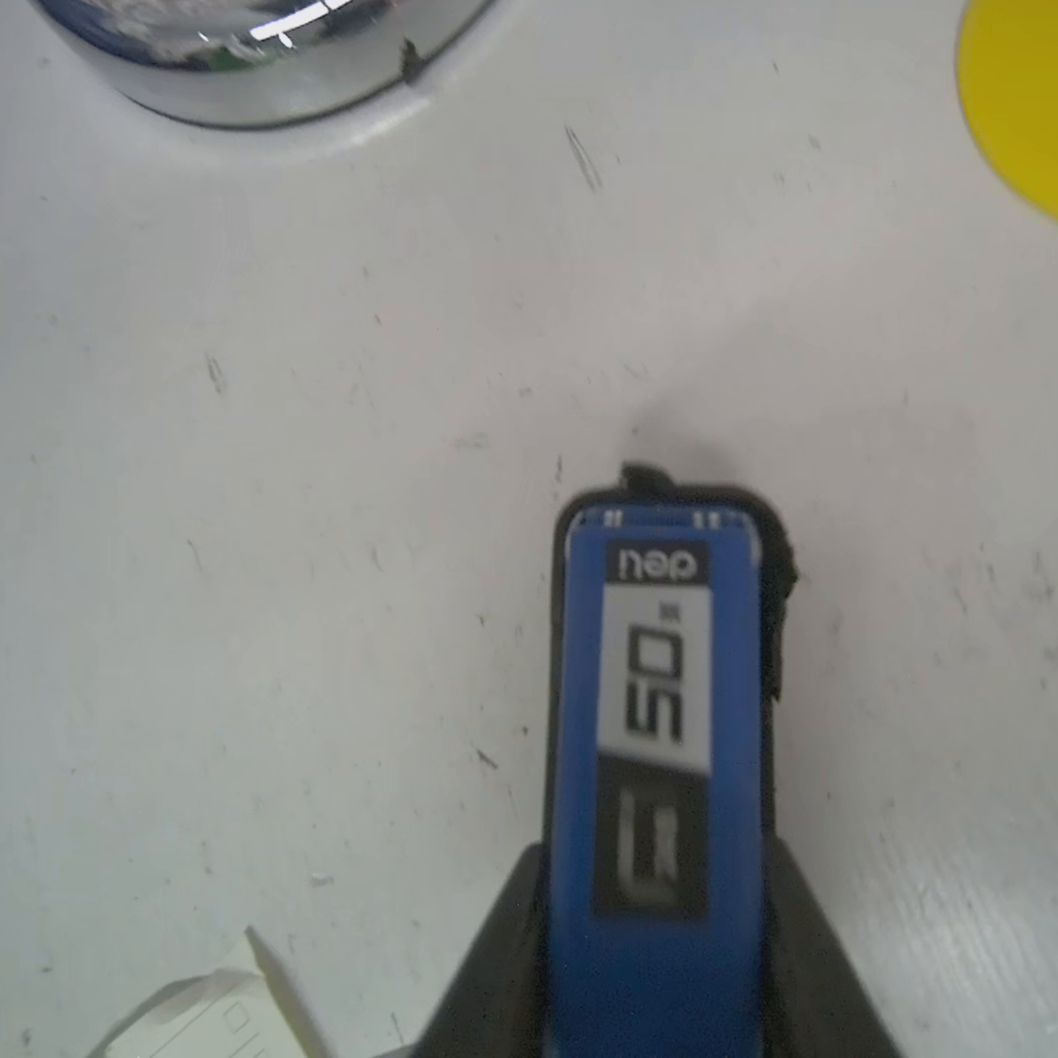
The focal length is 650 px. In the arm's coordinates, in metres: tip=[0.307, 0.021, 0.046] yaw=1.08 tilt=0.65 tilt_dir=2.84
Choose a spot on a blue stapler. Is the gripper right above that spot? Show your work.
Blue stapler: at (655, 657)
Where the gripper would land: (642, 871)
Offset right in the picture ~ 0.004 m
Offset up in the picture ~ 0.029 m
Picture right, in the arm's axes = (cos(yaw), sin(yaw)) = (cos(1.08), sin(1.08)) = (0.471, 0.882)
Picture up, in the arm's axes = (-sin(yaw), cos(yaw)) = (-0.882, 0.471)
Move = offset right * picture right + offset up * picture up = 0.004 * (0.471, 0.882) + 0.029 * (-0.882, 0.471) = (-0.024, 0.017) m
Target = tip + move = (0.307, 0.021) + (-0.024, 0.017) = (0.283, 0.038) m
Distance to move = sqrt((-0.024)**2 + 0.017**2) = 0.029 m
Lined up (within 0.02 m)? 0.029 >= 0.02, so no
